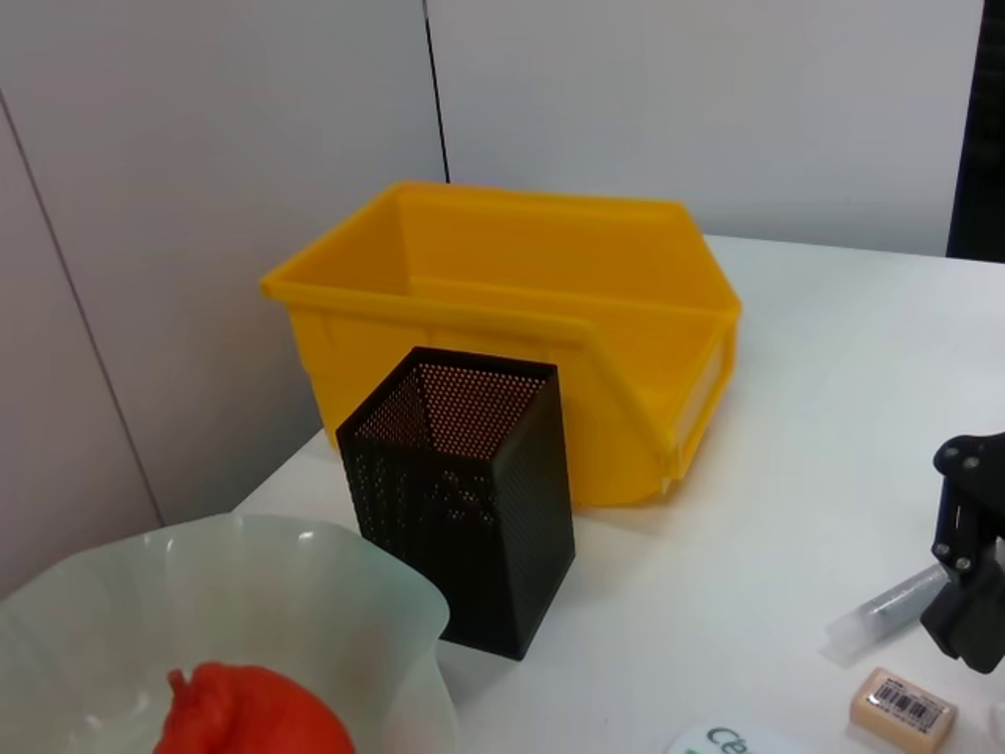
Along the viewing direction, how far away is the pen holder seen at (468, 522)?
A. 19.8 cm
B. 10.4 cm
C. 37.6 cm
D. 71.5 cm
C

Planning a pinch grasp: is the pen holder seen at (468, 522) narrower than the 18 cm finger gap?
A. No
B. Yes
B

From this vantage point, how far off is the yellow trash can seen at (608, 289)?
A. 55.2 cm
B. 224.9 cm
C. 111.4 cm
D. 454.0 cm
A

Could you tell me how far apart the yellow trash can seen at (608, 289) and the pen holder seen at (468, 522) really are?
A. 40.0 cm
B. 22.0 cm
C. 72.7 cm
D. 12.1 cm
B

